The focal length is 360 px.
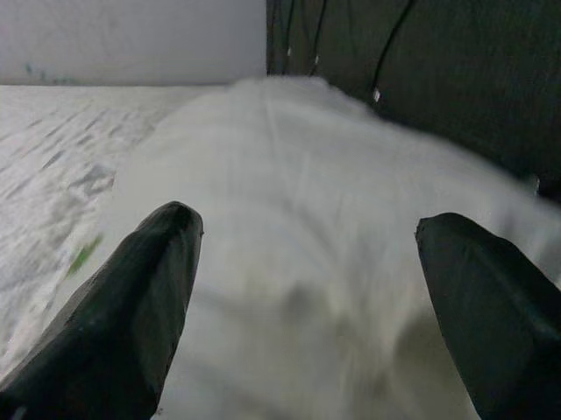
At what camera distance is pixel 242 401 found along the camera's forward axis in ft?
0.46

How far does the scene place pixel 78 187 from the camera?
22.51 inches

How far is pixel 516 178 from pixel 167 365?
24.6 centimetres

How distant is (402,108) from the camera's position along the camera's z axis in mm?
382

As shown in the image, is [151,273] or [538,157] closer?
[151,273]

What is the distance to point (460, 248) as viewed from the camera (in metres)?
0.08

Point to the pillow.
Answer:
(298,176)

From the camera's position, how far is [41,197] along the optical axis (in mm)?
539

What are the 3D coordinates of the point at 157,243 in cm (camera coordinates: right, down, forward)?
(-2.6, 0.8, 7.5)

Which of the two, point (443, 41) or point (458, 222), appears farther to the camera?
point (443, 41)

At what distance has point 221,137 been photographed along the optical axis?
312 mm

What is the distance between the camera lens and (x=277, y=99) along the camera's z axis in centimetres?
40.8

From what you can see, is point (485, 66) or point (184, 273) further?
point (485, 66)

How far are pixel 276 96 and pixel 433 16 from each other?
178 mm

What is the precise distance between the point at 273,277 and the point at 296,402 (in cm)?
4.9

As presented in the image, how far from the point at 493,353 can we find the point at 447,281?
0.066 feet

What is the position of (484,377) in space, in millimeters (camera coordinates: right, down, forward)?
(41, 35, 72)

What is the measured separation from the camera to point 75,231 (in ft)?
1.52
